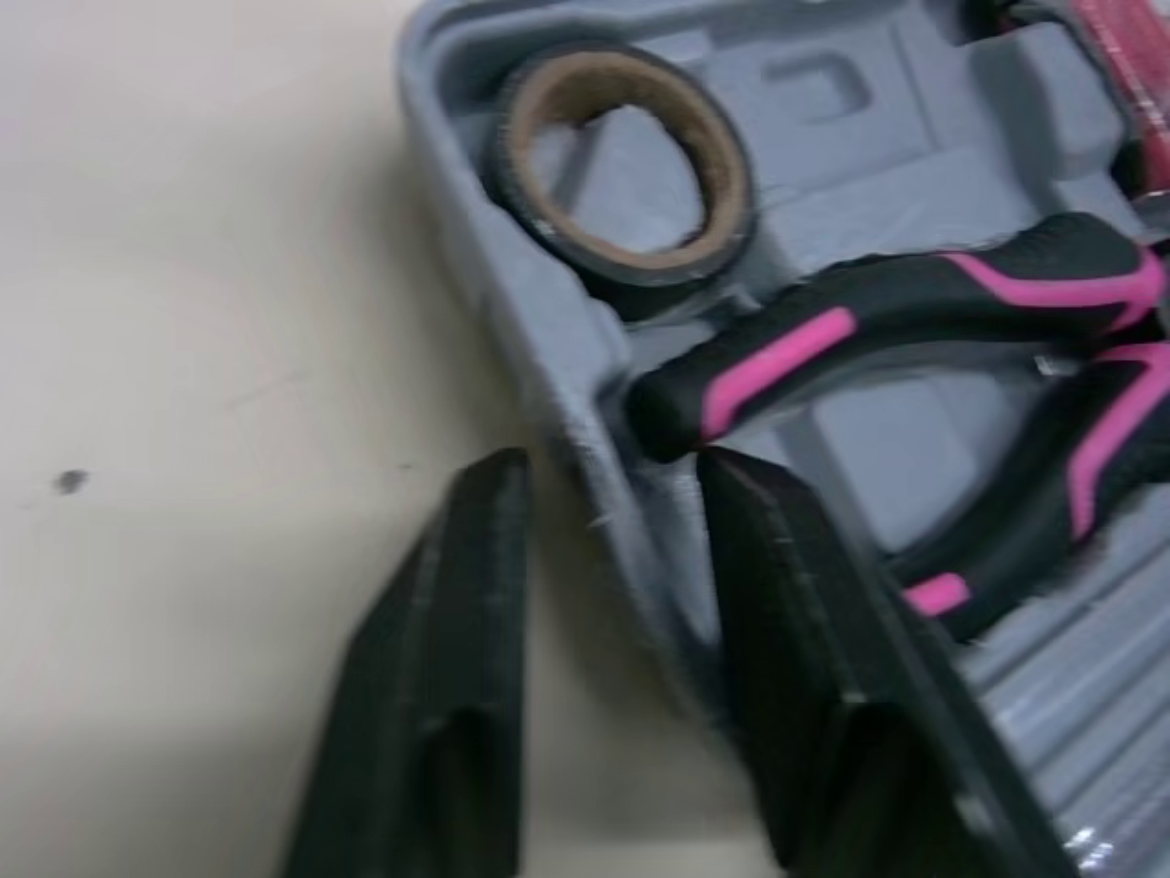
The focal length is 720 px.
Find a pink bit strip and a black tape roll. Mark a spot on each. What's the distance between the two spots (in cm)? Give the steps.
Pink bit strip: at (827, 330), depth ≈ 10.1 cm
Black tape roll: at (571, 83), depth ≈ 10.1 cm
Difference in the image plane ≈ 5.0 cm
Depth difference = 10.1 - 10.1 = 0.0 cm
Distance = √(difference in the image plane² + depth difference²) = √(5.0² + 0.0²) = 5.0 cm
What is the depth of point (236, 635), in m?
0.094
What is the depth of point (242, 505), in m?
0.099
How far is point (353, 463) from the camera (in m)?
0.102
